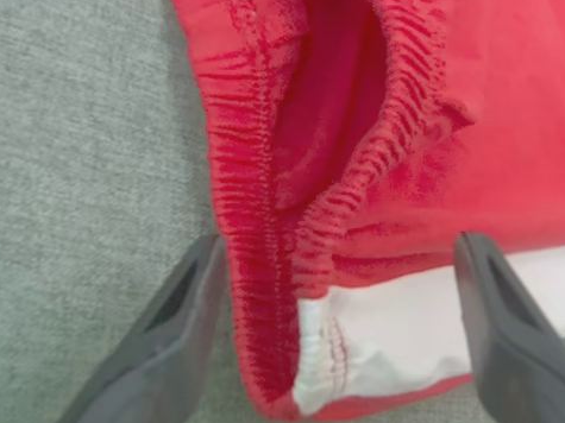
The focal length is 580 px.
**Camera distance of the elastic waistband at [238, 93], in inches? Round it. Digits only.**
6

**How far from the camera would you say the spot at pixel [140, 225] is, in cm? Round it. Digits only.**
13

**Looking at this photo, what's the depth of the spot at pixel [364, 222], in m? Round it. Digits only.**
0.15

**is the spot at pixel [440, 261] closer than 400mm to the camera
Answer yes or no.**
Yes.

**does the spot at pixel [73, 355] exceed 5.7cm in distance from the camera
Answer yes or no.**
Yes.

